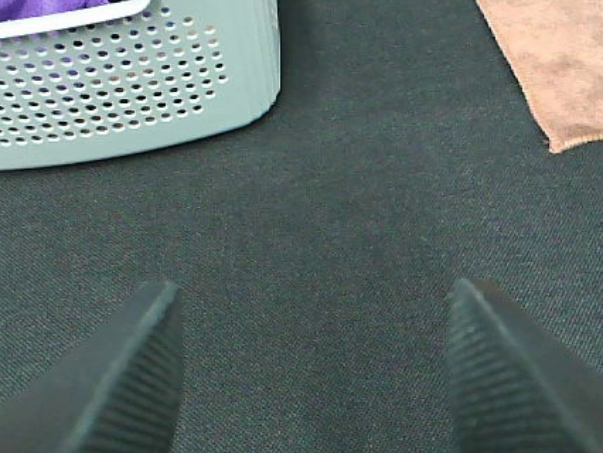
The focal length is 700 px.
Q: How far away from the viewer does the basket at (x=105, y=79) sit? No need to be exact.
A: Approx. 40 centimetres
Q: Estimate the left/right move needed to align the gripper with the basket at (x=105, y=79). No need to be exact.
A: Left: 12 centimetres
